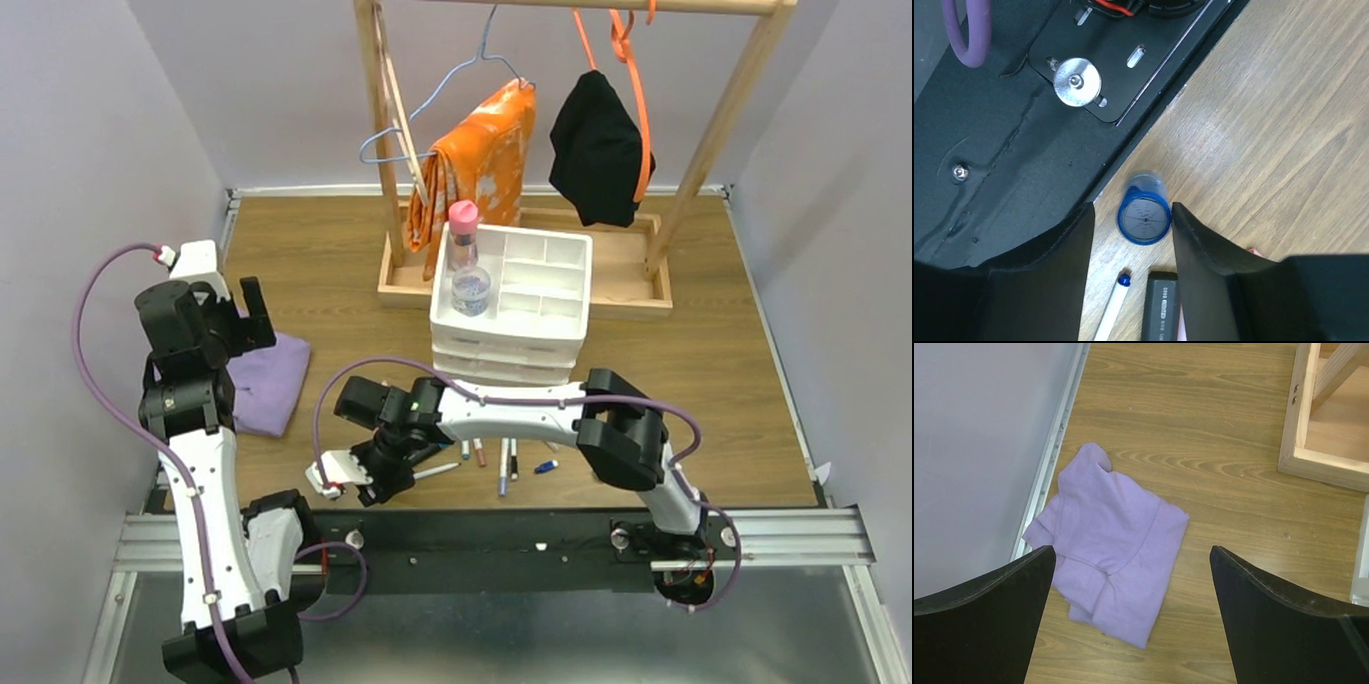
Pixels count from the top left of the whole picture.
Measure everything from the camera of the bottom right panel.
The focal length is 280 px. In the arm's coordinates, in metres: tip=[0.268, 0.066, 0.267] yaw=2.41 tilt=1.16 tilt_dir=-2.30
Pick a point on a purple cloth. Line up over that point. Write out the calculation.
Purple cloth: at (1114, 528)
Spot straight below the gripper: (1141, 578)
Offset right in the image ≈ -0.036 m
Offset up in the image ≈ 0.066 m
Image right, in the arm's axes = (cos(yaw), sin(yaw)) = (cos(2.41), sin(2.41)) = (-0.744, 0.668)
Image up, in the arm's axes = (-sin(yaw), cos(yaw)) = (-0.668, -0.744)
Move = offset right × image right + offset up × image up = -0.036 × (-0.744, 0.668) + 0.066 × (-0.668, -0.744) = (-0.017, -0.073) m
Goal = tip + move = (0.268, 0.066) + (-0.017, -0.073) = (0.251, -0.007) m
Length of the move = √((-0.017)² + (-0.073)²) = 0.075 m
Lined up before the move (within 0.02 m)? 0.075 ≥ 0.02, so no
